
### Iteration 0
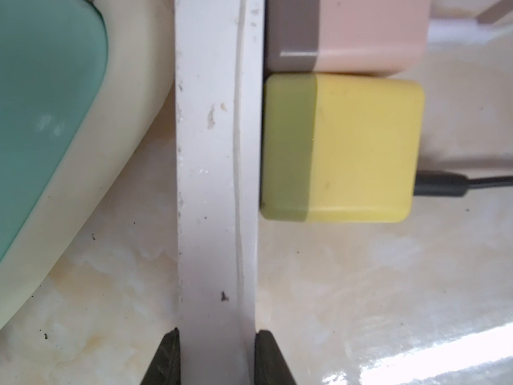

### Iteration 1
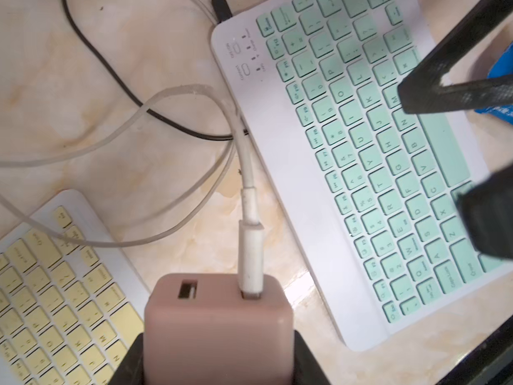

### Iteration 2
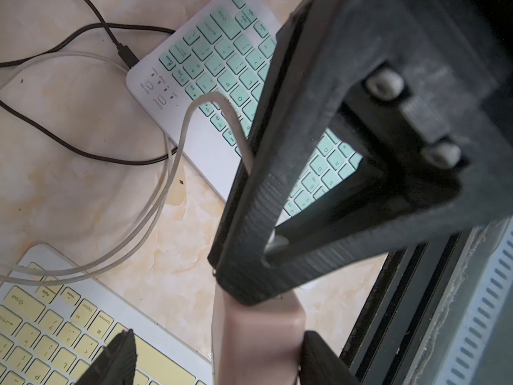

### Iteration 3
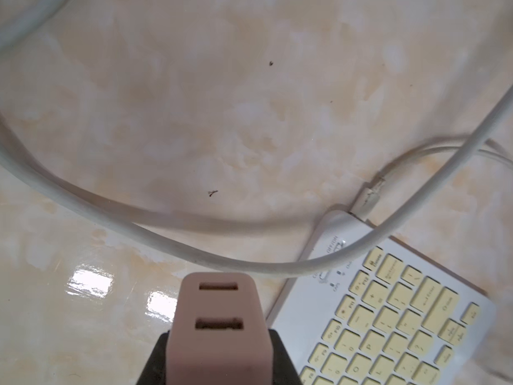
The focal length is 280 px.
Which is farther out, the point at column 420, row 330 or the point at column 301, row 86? The point at column 420, row 330
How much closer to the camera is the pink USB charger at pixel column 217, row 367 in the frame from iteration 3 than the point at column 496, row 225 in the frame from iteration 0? 48 mm
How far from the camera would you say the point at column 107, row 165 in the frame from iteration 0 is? 102 mm
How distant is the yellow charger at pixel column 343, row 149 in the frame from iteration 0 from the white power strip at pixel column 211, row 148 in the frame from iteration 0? 38 mm
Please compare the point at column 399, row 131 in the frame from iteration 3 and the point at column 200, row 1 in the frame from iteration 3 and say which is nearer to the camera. The point at column 200, row 1 in the frame from iteration 3
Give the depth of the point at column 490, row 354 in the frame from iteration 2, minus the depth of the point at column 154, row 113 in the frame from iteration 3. 201 mm
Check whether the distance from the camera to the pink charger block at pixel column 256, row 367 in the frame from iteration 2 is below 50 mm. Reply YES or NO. NO
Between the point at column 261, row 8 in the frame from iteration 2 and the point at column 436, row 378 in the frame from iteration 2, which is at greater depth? The point at column 436, row 378 in the frame from iteration 2
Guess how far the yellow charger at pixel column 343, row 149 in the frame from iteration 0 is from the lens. 84 mm
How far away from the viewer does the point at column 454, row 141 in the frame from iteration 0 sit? 109 mm
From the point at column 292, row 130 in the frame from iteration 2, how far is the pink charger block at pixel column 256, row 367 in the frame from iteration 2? 67 mm
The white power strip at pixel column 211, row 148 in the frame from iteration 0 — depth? 73 mm
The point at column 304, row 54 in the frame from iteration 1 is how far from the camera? 211 mm
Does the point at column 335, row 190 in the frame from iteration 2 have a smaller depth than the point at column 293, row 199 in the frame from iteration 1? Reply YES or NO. YES
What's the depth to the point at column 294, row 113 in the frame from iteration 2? 66 mm
